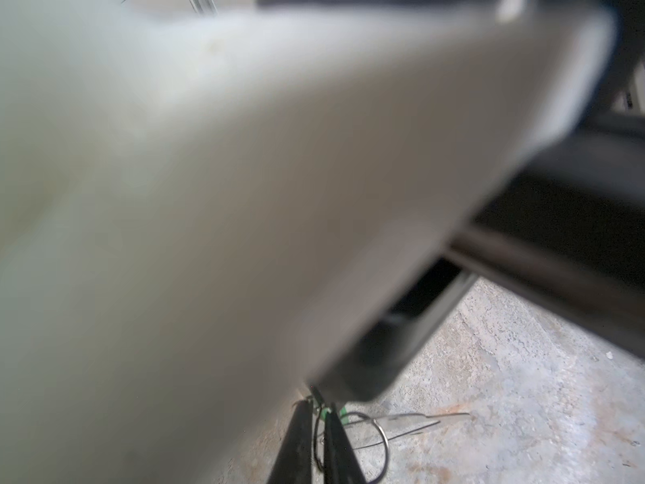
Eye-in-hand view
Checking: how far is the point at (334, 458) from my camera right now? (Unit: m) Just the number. 0.066
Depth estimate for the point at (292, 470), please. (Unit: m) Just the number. 0.060
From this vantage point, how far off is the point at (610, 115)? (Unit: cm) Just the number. 3.9
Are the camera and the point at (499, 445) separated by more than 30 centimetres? No
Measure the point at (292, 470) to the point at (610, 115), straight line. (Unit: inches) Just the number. 3.2
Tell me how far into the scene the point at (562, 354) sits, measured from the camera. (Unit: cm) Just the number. 22.3
